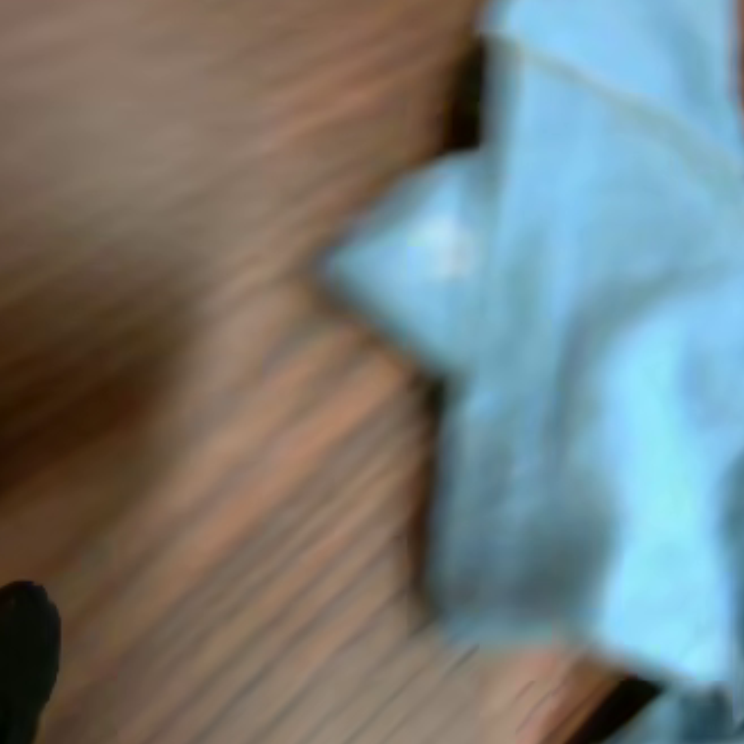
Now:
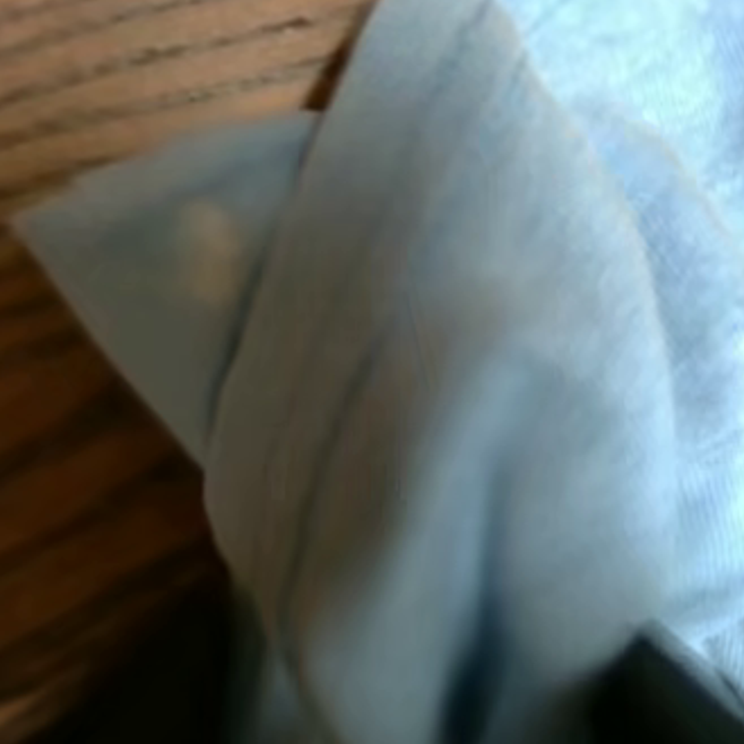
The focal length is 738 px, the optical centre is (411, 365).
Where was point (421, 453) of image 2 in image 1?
[526, 302]
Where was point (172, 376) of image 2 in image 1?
[349, 297]
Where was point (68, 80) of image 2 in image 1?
[234, 116]
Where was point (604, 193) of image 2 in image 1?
[590, 115]
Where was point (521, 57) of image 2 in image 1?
[517, 39]
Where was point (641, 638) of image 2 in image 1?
on the gripper
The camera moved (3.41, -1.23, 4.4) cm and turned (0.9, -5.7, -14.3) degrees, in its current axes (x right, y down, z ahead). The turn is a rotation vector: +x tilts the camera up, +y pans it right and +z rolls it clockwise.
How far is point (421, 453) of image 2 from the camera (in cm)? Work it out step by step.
Same point in image 1: (526, 302)
Lens distortion: small
With the camera's turn undone = (526, 302) rotated by (-0.9, 5.7, 14.3) degrees = (613, 353)
Disparity in x = 613 - 421 = 192 px
Pixels from centre = 613 - 411 = 202 px
Depth = (focal length * move right - pixels from centre * move ahead) / disparity = (738 * 3.41 - 202 * 4.4) / 192 = (2516.58 - 888.8) / 192 = 1627.78 / 192 = 8.5 cm
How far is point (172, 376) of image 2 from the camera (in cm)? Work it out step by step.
Same point in image 1: (349, 297)
Lens distortion: small
With the camera's turn undone = (349, 297) rotated by (-0.9, 5.7, 14.3) degrees = (439, 305)
Disparity in x = 439 - 172 = 267 px
Pixels from centre = 439 - 411 = 28 px
Depth = (focal length * move right - pixels from centre * move ahead) / disparity = (738 * 3.41 - 28 * 4.4) / 267 = (2516.58 - 123.2) / 267 = 2393.38 / 267 = 9.0 cm
